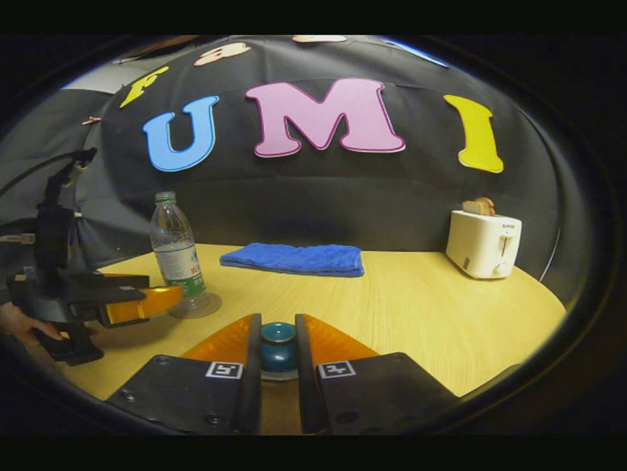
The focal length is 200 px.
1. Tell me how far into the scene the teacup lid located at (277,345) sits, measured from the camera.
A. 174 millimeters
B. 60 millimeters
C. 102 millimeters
C
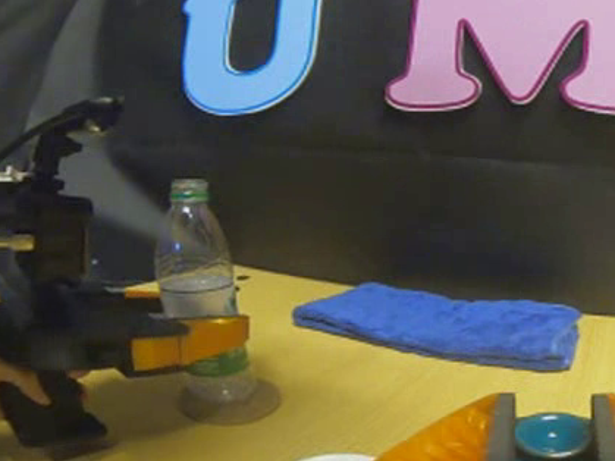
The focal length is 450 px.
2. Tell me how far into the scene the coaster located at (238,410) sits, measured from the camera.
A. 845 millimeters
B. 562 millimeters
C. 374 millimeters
C
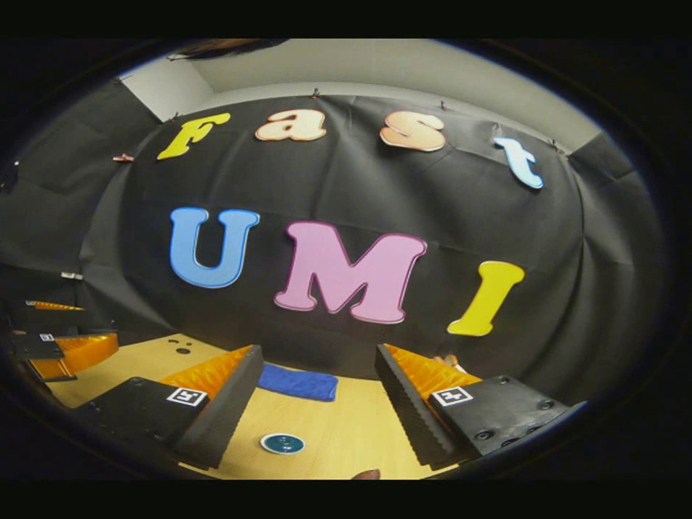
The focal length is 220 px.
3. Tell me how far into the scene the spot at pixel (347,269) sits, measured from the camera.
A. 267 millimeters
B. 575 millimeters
B
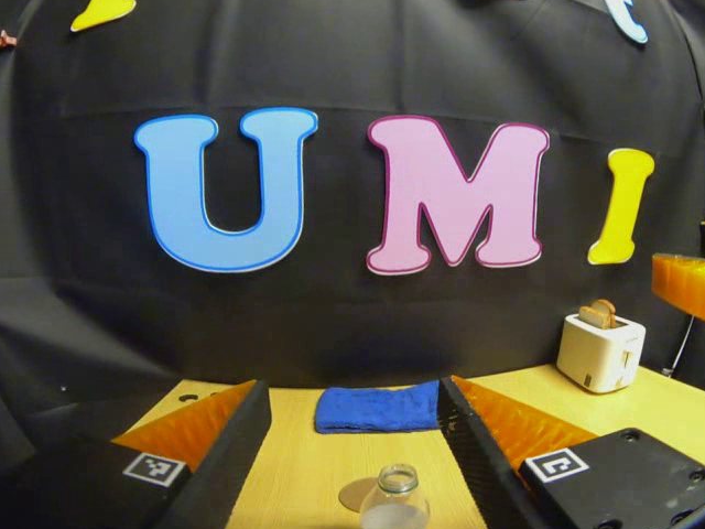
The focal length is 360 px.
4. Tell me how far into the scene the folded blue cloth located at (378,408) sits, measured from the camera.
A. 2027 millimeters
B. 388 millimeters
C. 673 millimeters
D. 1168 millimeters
C
